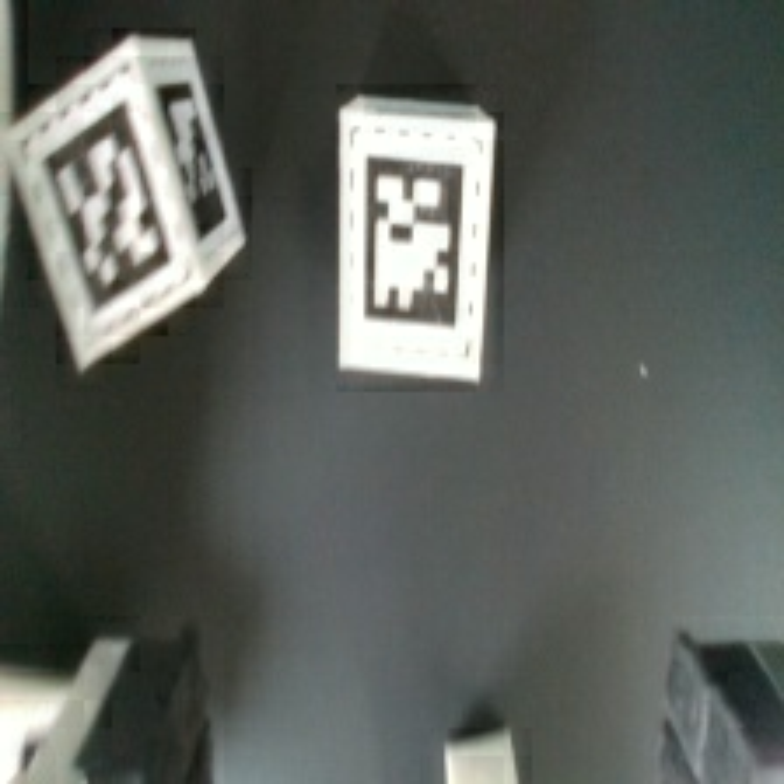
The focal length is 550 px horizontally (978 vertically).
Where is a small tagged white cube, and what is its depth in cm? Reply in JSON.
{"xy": [414, 176], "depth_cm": 11.3}
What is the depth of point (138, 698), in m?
0.07
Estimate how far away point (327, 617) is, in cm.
16.8
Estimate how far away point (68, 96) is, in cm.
11.2
